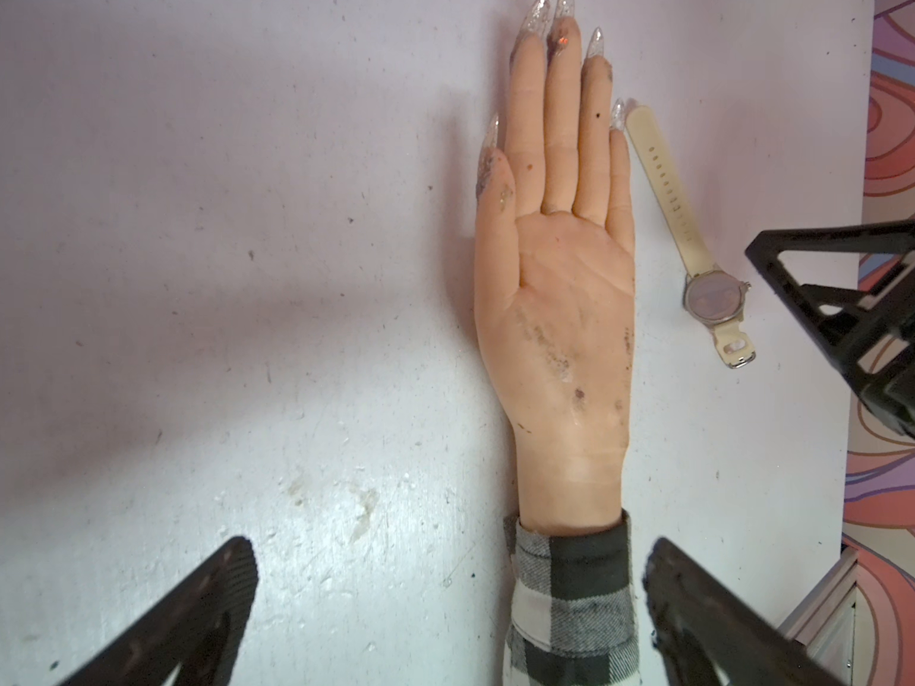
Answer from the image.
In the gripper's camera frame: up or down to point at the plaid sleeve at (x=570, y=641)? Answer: down
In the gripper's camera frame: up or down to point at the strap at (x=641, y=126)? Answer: up
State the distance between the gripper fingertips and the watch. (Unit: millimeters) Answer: 267 mm
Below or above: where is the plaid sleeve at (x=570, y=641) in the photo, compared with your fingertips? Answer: below
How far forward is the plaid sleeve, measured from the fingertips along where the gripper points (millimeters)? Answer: 28 mm
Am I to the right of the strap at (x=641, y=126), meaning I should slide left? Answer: no
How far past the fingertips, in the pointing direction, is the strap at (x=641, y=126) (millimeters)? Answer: 192 mm
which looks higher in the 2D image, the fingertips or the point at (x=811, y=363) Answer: the point at (x=811, y=363)
